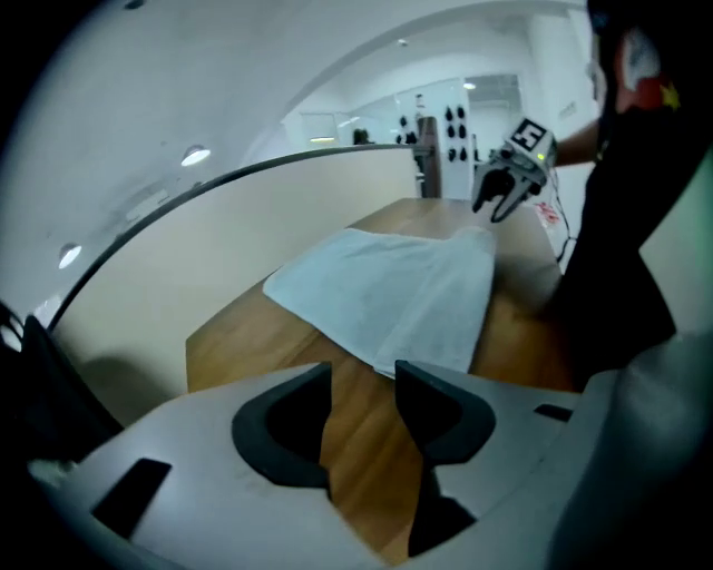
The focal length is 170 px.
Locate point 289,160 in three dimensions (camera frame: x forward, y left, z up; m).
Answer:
(0.378, 0.194, 0.332)

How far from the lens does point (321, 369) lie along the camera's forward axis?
0.270 ft

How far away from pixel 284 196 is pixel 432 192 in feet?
4.398

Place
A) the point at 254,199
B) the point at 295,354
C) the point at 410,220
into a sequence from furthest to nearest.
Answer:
the point at 410,220 → the point at 254,199 → the point at 295,354

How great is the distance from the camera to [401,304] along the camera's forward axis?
235mm

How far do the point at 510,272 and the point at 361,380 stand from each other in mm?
297

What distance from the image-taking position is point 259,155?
8.975 feet

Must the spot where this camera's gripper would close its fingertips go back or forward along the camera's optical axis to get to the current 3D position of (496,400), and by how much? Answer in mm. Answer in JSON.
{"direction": "back", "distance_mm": 67}

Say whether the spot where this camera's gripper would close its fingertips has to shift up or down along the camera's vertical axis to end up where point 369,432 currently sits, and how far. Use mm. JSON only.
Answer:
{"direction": "down", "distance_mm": 86}

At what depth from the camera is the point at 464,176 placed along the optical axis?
2371 millimetres

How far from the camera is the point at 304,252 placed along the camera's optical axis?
1.479 feet

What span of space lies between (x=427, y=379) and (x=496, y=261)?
314 millimetres

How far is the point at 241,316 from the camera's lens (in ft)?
0.998

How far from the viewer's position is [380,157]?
0.622 m

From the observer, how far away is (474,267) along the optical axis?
10.08 inches

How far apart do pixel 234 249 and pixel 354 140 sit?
4.120 m

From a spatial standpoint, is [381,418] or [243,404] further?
[381,418]

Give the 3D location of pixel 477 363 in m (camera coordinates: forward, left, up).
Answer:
(0.147, -0.125, -0.087)

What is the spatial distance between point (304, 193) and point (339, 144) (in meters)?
3.663

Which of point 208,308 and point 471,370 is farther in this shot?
point 208,308

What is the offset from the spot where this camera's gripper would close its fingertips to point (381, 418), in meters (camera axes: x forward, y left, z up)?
(0.022, -0.012, -0.076)

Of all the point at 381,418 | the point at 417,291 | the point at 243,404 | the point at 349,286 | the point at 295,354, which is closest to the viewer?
the point at 243,404

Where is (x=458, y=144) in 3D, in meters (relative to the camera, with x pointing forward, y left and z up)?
(2.116, -1.673, 2.354)

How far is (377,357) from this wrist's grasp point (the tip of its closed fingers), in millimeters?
80

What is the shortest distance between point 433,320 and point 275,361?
0.726 feet

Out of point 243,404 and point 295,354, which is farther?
point 295,354

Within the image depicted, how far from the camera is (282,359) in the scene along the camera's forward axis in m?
0.209
